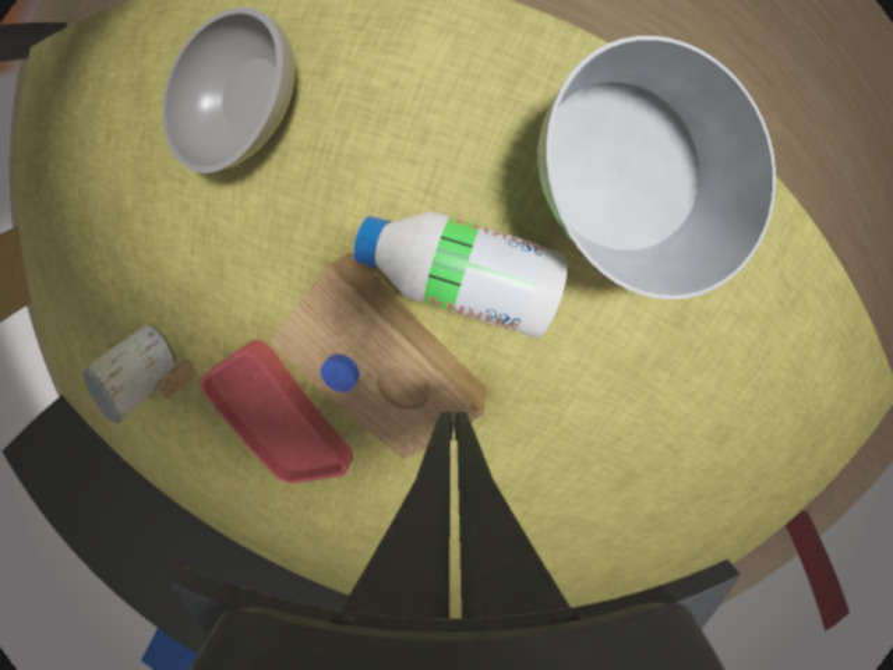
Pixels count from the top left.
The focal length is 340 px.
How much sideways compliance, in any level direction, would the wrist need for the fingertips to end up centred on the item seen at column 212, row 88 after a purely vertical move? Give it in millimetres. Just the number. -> 246
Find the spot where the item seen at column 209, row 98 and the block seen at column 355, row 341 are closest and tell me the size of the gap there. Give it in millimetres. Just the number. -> 95
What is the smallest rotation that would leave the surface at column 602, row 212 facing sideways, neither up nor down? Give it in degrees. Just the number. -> 90
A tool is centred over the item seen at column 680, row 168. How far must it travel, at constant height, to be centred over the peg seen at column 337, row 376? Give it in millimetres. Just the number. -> 236
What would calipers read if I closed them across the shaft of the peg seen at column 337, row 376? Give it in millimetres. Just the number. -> 28
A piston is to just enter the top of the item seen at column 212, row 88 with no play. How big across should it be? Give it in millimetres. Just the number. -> 111
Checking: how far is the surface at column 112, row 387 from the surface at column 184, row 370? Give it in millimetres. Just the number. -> 95
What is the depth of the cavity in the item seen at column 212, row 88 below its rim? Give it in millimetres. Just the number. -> 40
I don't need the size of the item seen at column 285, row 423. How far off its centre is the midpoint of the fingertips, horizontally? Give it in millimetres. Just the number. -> 243
